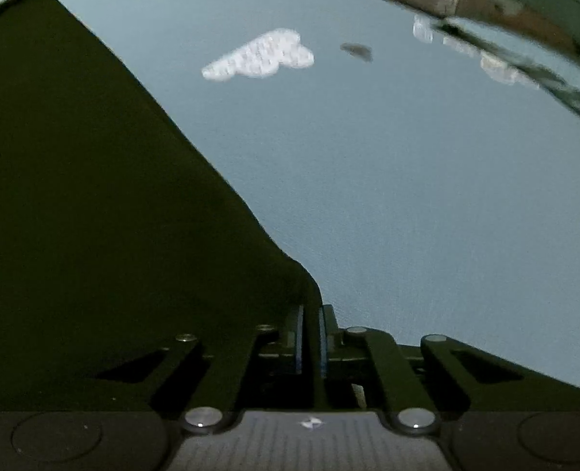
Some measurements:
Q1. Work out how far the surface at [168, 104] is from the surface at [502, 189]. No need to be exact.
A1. Approximately 11 inches.

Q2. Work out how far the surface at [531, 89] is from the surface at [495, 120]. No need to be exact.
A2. Approximately 7 inches.

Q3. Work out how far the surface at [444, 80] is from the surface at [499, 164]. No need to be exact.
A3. Approximately 5 inches.

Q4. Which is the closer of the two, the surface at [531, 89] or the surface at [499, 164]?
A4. The surface at [499, 164] is the nearer one.

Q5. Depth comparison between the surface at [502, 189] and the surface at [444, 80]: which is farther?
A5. The surface at [444, 80] sits farther back.

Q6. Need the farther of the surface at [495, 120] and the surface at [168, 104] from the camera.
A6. The surface at [495, 120].

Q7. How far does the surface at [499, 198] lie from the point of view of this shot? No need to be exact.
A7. That's 10 inches.

